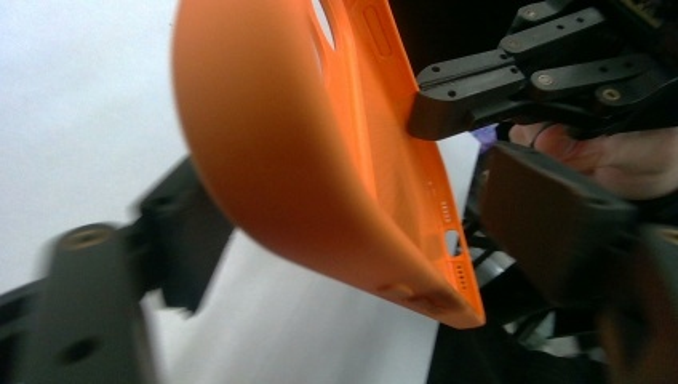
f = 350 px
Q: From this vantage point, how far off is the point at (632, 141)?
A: about 14.6 centimeters
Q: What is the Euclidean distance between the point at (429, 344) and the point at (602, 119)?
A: about 20.4 centimeters
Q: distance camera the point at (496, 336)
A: about 32.5 centimeters
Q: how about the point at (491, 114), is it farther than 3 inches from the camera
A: yes
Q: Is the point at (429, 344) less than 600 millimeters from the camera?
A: yes
